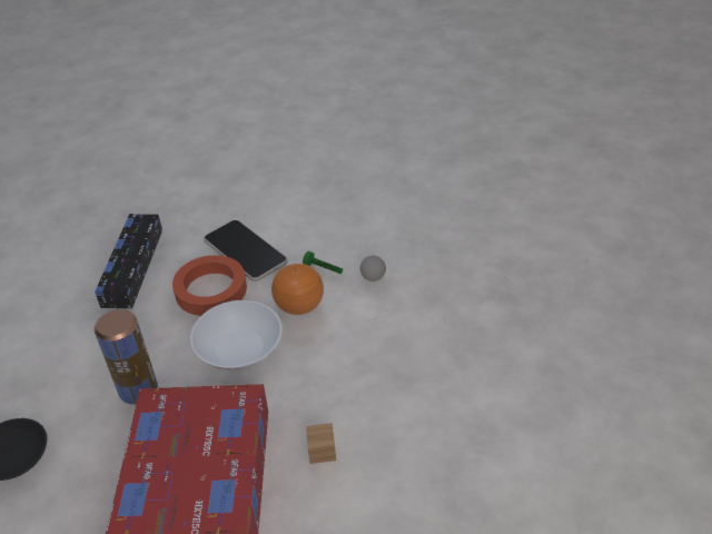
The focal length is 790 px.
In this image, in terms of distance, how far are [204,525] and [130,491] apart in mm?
100

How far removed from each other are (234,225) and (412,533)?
61.8 cm

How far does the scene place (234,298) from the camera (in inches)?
46.63

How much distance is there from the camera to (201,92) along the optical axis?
1664 mm

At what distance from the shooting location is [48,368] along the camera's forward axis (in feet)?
3.67

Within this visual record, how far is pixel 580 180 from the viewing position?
1.39 meters

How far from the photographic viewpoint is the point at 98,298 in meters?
1.19

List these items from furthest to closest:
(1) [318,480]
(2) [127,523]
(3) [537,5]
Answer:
(3) [537,5] → (1) [318,480] → (2) [127,523]

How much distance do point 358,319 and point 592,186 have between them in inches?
20.00

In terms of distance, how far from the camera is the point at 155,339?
3.774ft

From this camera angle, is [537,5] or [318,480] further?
[537,5]

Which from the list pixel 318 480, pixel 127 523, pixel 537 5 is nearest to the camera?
pixel 127 523

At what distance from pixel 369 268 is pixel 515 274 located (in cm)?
22.7

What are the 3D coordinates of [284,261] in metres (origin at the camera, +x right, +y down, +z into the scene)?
(-0.113, -0.008, 1.252)

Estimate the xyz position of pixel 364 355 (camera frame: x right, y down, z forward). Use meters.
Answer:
(0.012, 0.124, 1.113)

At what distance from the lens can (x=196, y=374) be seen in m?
1.10

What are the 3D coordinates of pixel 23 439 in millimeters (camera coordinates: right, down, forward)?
(-427, 222, 1025)

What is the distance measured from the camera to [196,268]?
1231 millimetres

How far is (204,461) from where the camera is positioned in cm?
92.6

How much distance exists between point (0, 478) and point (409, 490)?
49.4cm

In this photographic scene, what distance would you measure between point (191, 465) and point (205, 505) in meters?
0.06

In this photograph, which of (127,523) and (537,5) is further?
(537,5)
